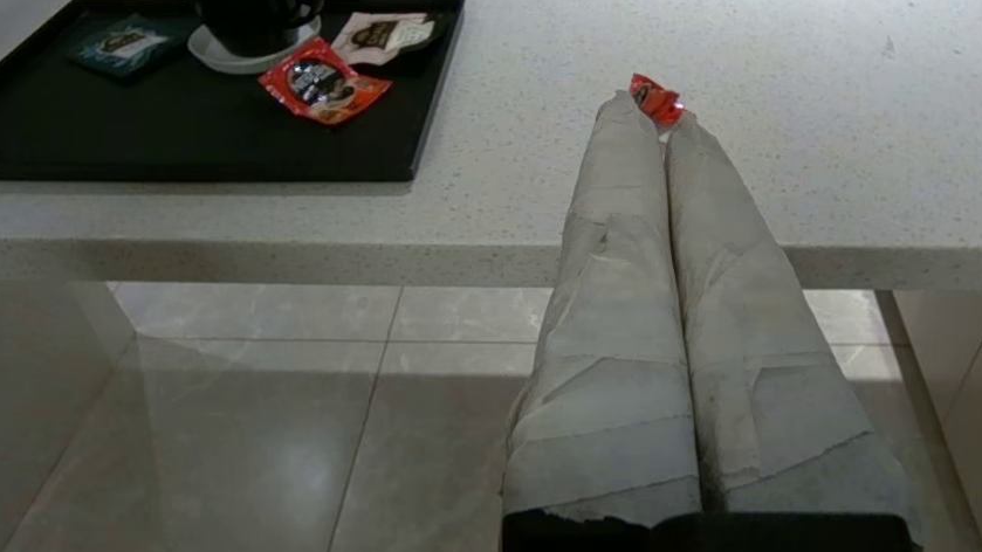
Is the small red sachet seen at 309,81 more than 1.2 in wide, edge to edge? Answer yes or no.

yes

Estimate the distance between the camera and the black kettle tray. Round it.

22 in

What distance is the small red sachet seen at 309,81 from the camera at? Round it.

22 in

How much distance lies between the black kettle tray seen at 49,122 and the small red sachet seen at 309,81, point to point? Round it.

8 in

